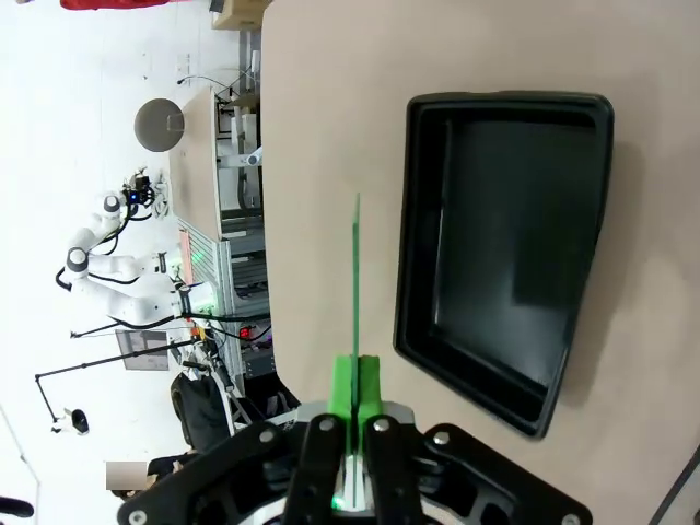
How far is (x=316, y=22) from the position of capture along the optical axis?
37.3cm

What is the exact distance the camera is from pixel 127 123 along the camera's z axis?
2.467m

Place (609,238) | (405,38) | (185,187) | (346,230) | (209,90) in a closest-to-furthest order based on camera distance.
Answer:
(609,238) < (405,38) < (346,230) < (209,90) < (185,187)

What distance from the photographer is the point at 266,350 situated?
1762mm

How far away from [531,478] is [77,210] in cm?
311.9

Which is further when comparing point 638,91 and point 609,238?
point 609,238

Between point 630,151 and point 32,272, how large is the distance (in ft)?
10.536

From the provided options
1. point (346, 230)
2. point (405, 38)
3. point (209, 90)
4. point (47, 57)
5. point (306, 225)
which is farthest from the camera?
point (47, 57)

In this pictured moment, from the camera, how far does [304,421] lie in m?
0.111

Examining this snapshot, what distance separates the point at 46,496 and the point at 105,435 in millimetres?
972

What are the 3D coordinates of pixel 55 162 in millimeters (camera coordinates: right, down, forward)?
(-2163, -811, 2206)

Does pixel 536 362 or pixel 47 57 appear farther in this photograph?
pixel 47 57

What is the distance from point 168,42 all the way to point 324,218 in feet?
9.942

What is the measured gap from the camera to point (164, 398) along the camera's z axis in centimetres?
276.7

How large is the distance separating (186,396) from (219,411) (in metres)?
0.172

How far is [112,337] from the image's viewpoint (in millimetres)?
2513

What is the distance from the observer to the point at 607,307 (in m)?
0.182

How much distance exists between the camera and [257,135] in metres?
1.712

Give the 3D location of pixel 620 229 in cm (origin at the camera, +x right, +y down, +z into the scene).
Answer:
(14.2, -2.3, 17.0)

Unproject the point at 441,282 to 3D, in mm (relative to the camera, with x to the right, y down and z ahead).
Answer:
(69, 7, 290)

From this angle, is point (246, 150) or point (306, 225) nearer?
point (306, 225)

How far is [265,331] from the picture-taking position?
185.0 centimetres

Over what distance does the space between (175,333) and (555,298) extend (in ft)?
8.179
